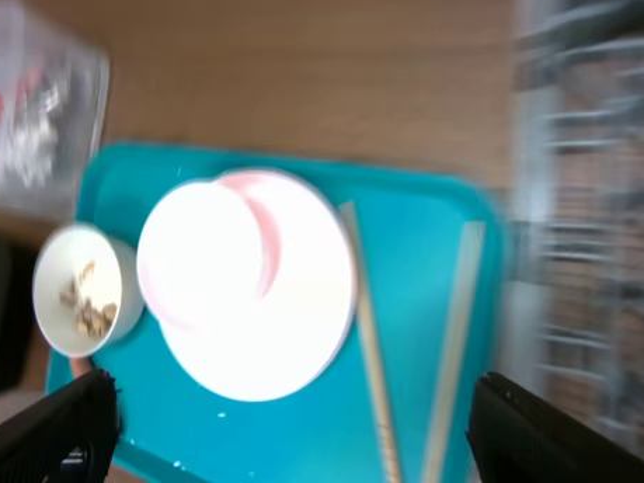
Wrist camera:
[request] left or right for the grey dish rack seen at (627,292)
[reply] Right
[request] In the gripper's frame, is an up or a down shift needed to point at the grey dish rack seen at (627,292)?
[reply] Down
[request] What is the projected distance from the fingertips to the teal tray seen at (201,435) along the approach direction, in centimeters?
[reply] 21.7 cm
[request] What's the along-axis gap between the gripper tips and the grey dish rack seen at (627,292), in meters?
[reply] 0.161 m
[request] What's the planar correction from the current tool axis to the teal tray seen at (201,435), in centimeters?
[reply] Left 8.2 cm and down 26.3 cm
